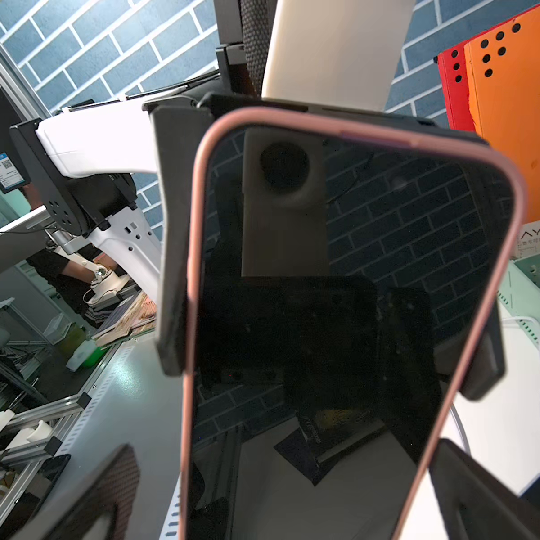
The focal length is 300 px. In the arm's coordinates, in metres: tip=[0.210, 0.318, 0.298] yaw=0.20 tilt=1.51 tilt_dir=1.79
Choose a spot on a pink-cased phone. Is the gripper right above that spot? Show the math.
Pink-cased phone: pixel (453, 149)
Going straight down, the gripper lands at: (274, 449)
Offset right in the image ≈ 0.065 m
Offset up in the image ≈ 0.008 m
Image right, in the arm's axes = (cos(yaw), sin(yaw)) = (cos(0.20), sin(0.20)) = (0.980, 0.199)
Image up, in the arm's axes = (-sin(yaw), cos(yaw)) = (-0.199, 0.980)
Move = offset right × image right + offset up × image up = 0.065 × (0.980, 0.199) + 0.008 × (-0.199, 0.980) = (0.062, 0.021) m
New position = tip + move = (0.210, 0.318) + (0.062, 0.021) = (0.272, 0.339) m
Distance to move = √(0.062² + 0.021²) = 0.065 m
Lined up (within 0.02 m)? 0.065 ≥ 0.02, so no
